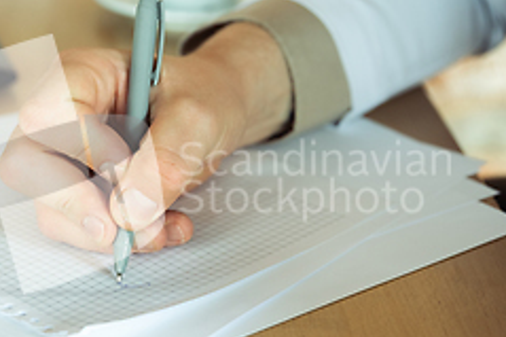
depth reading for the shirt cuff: 0.75 metres.
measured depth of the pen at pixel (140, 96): 0.63 metres.
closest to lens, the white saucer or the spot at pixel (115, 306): The spot at pixel (115, 306).
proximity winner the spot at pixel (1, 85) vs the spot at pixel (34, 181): The spot at pixel (34, 181).
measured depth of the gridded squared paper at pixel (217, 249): 0.63 metres.
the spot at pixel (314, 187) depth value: 0.69 metres.
